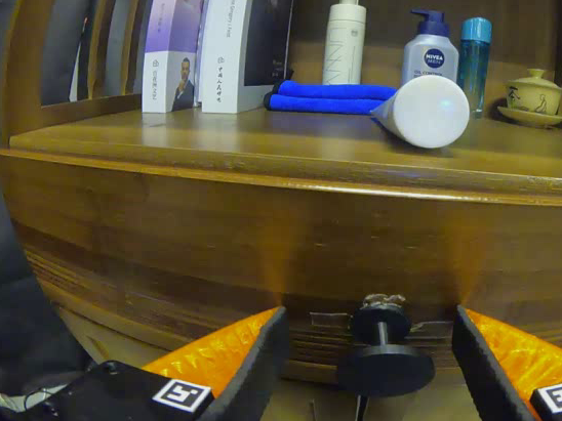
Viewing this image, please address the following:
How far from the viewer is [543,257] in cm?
11.0

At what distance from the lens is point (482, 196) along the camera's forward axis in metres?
0.109

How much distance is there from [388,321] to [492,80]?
1.409 feet

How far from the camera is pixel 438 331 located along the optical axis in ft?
0.451

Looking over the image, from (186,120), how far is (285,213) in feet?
0.486

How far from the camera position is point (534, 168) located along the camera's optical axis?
117mm

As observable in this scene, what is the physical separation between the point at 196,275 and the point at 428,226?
10.9cm

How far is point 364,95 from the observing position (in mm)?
288

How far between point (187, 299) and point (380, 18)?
1.470 ft

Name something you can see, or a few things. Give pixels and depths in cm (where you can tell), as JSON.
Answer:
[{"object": "white tube", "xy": [428, 111], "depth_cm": 13.3}, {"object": "cabinet", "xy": [371, 229], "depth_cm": 12.4}, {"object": "knob", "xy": [383, 354]}]

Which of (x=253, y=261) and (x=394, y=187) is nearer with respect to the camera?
(x=394, y=187)

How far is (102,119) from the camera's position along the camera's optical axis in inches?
9.97

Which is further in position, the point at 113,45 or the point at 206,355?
the point at 113,45

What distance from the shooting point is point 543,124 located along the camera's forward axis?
0.945 feet

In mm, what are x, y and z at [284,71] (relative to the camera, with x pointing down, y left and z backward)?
(-199, 4, -393)

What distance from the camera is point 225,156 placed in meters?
0.136

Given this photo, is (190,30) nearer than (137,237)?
No

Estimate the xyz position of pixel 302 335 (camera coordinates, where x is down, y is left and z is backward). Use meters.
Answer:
(0.071, -0.007, -0.158)
